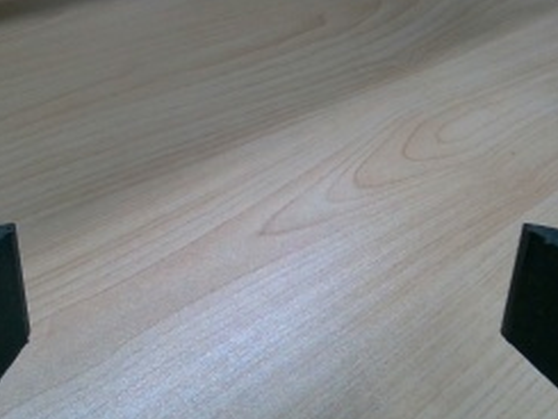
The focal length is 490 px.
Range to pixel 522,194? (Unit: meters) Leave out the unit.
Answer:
0.165
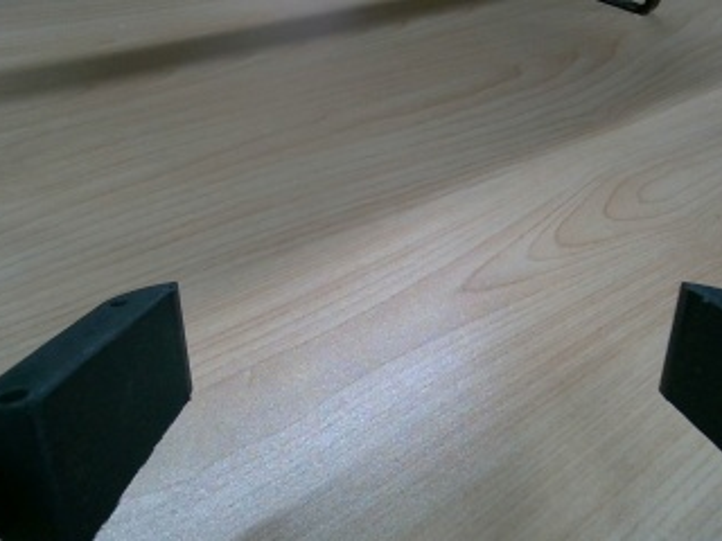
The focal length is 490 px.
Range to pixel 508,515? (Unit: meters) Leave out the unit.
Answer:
0.090
